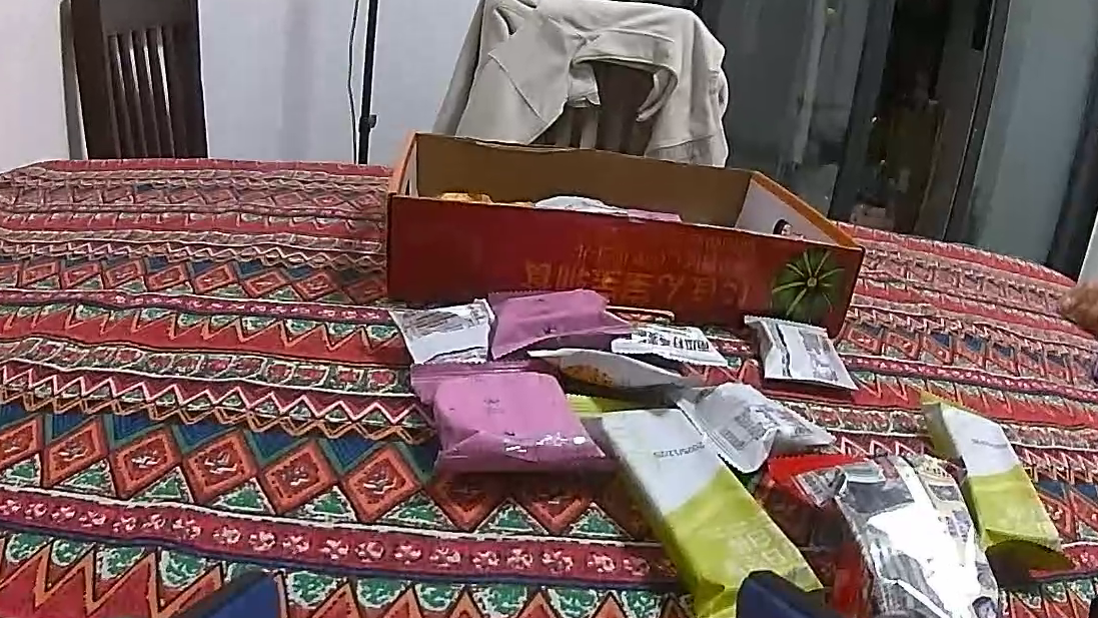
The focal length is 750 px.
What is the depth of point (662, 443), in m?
0.32
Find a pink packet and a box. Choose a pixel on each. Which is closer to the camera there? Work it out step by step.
Pink packet: at (575, 318), depth: about 39.6 cm
Box: at (747, 249), depth: about 46.3 cm
Compare the depths: 39.6 < 46.3
Answer: pink packet
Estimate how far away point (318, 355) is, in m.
0.40
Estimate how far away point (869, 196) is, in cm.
357.6
